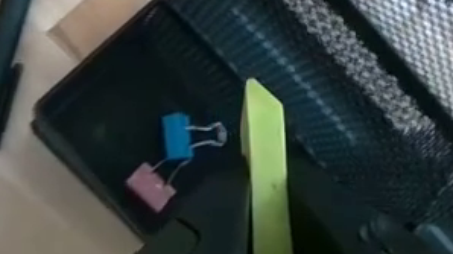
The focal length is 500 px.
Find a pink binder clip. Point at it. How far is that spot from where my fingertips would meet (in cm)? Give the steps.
Where the fingertips would meet: pixel (267, 176), depth ≈ 10.9 cm
Pink binder clip: pixel (151, 181), depth ≈ 17.9 cm
Forward = object depth - fingertip depth = 17.9 - 10.9 = 7.0 cm
Right of the fingertips ≈ -3.5 cm
Down from the fingertips ≈ 1.4 cm
Straight-line distance = √(forward² + right² + down²) = √(7.0² + (-3.5)² + 1.4²) = 8.0 cm
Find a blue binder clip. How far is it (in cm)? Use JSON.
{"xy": [183, 137], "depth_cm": 18.5}
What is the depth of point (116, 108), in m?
0.179
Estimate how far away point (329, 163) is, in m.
0.204
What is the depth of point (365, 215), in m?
0.076
